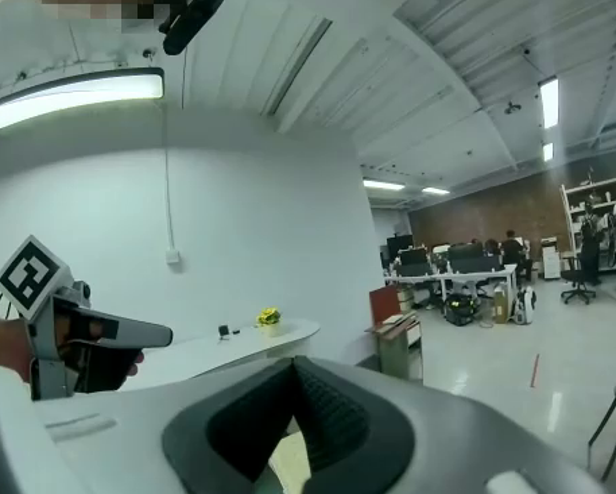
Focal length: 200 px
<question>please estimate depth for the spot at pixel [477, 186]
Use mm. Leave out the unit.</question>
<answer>4522</answer>
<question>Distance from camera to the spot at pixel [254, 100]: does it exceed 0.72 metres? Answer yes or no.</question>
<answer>Yes</answer>
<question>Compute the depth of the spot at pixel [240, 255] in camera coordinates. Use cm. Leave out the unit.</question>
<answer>144.3</answer>
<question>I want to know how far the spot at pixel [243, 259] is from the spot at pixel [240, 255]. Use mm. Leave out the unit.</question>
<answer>36</answer>
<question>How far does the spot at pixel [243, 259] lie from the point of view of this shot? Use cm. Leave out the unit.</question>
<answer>144.7</answer>
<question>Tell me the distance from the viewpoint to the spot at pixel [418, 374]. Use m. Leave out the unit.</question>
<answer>1.650</answer>
